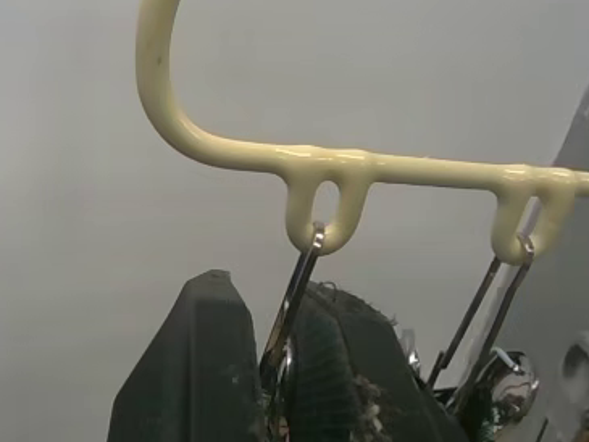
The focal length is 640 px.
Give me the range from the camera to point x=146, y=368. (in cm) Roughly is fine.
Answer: 7 centimetres.
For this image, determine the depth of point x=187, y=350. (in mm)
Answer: 73 millimetres.
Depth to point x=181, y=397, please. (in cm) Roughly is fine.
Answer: 7 centimetres.
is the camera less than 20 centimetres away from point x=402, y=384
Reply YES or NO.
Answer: YES.
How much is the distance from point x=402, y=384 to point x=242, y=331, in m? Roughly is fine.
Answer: 0.02 metres.
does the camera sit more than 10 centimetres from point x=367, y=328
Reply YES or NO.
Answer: NO.
